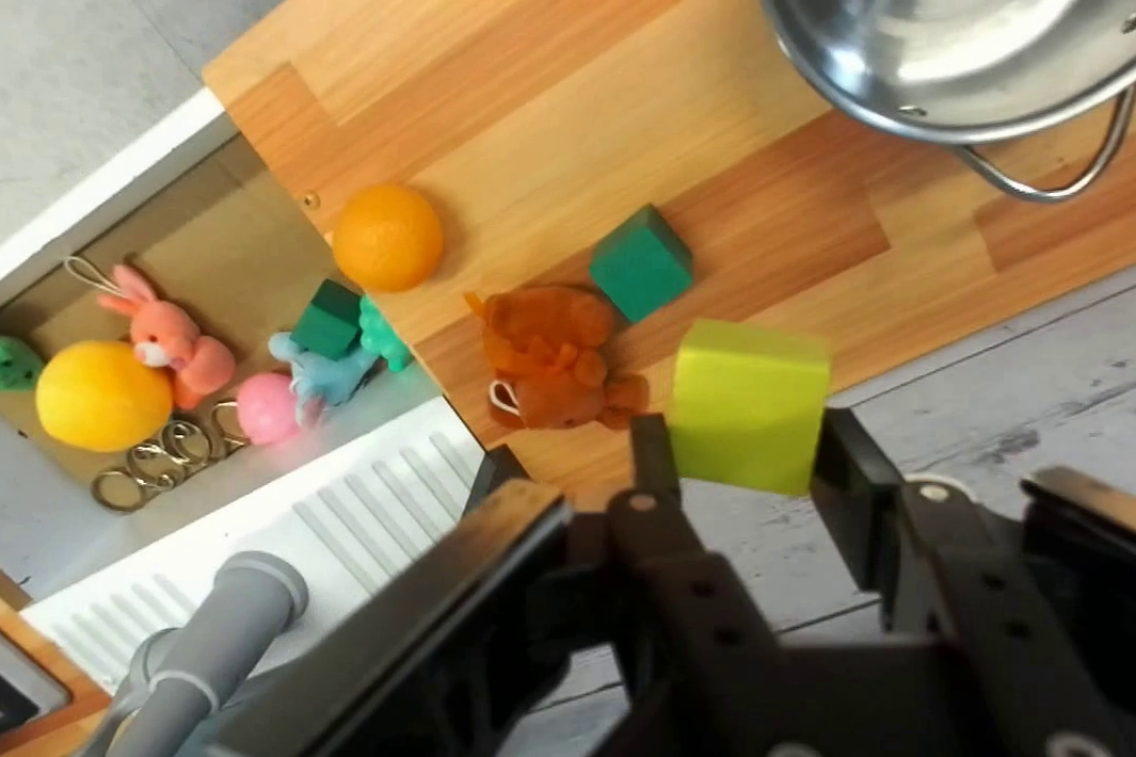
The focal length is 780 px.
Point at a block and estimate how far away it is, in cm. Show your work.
Position in the image: (753, 371)
Opposite edges: (673, 393), (820, 419)
Size in pixels = √((820 − 673)² + (419 − 393)²) = 149 px
Actual size ≈ 2.9 cm
Distance = focal length × actual size / size in pixels = 780 × 2.9 / 149 = 15.2 cm
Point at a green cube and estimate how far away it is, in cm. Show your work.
Position in the image: (326, 326)
Opposite edges: (307, 307), (356, 336)
Size in pixels = √((356 − 307)² + (336 − 307)²) = 57 px
Actual size ≈ 3.0 cm
Distance = focal length × actual size / size in pixels = 780 × 3.0 / 57 = 41.1 cm
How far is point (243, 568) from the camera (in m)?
0.420
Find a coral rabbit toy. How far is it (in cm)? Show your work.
Position in the image: (171, 344)
Opposite edges: (114, 269), (214, 392)
Size in pixels = √((214 − 114)² + (392 − 269)²) = 159 px
Actual size ≈ 8.6 cm
Distance = focal length × actual size / size in pixels = 780 × 8.6 / 159 = 42.2 cm
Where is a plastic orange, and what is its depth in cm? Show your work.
Position in the image: (388, 232)
Opposite edges: (333, 238), (443, 238)
Size in pixels = 443 − 333 = 110 px
Actual size ≈ 4.0 cm
Distance = focal length × actual size / size in pixels = 780 × 4.0 / 110 = 28.4 cm
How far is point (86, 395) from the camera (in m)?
0.419
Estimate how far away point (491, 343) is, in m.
0.308
